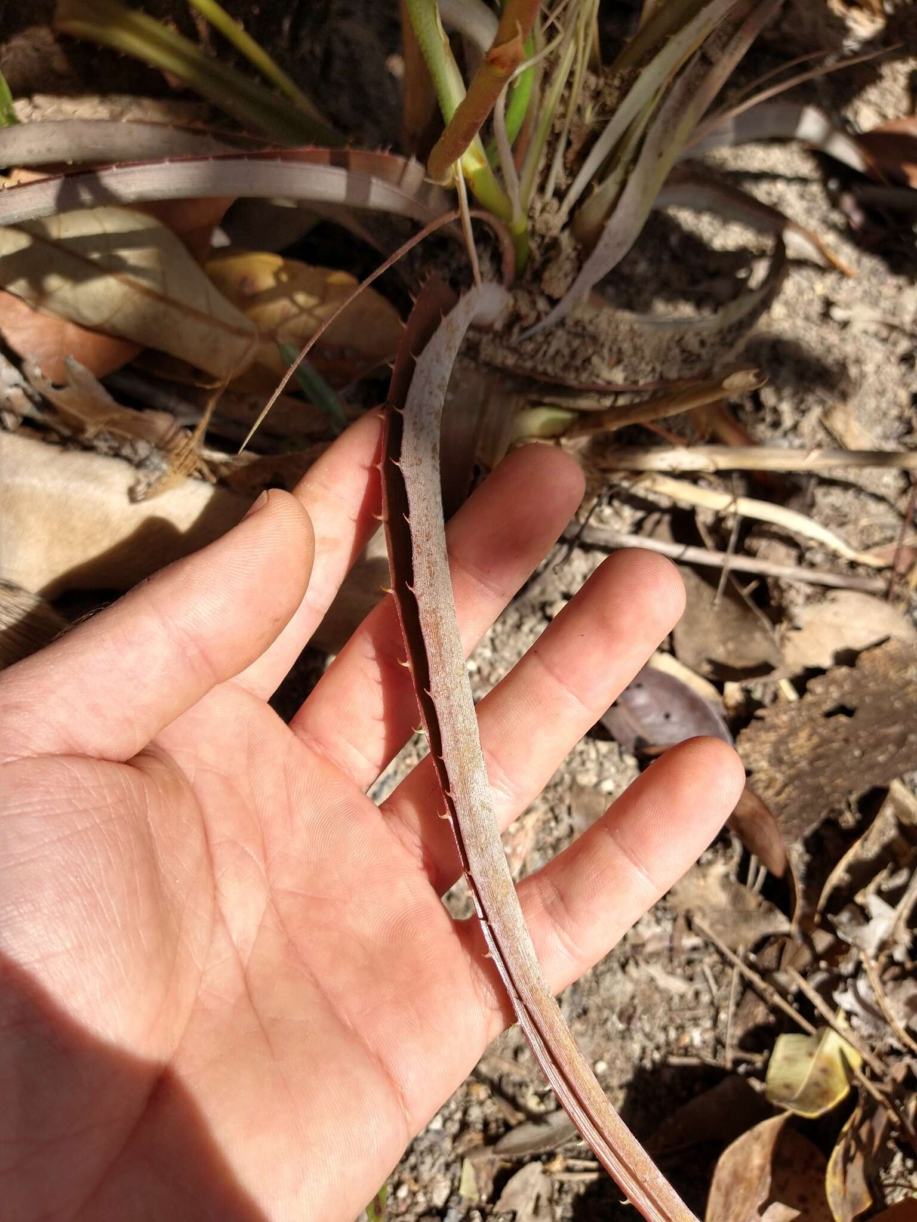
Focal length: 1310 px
[request] Width of the curled dry leaf located at (301,317) please. (in centimetres)
[reply] 2.7 cm
[request] how far away is the green leaf located at (314,386) from the camera in this shot
(in centimetres)
[reply] 25.1 cm
